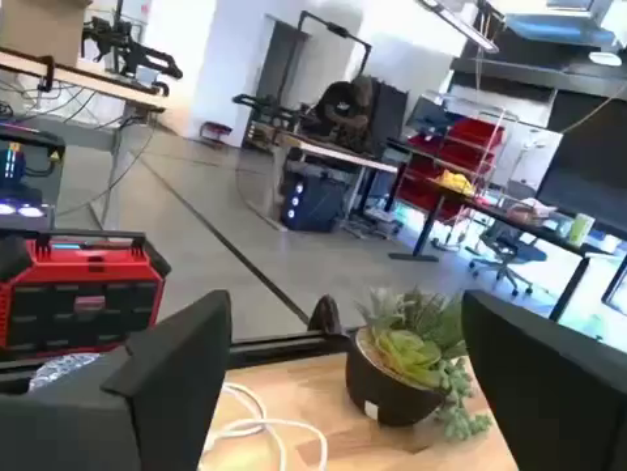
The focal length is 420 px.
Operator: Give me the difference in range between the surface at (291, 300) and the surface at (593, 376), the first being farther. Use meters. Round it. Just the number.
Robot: 2.5
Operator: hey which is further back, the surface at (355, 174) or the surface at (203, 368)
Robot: surface at (355, 174)
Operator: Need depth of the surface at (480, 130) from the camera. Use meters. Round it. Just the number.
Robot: 4.1
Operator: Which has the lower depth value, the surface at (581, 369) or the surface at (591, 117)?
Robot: surface at (581, 369)
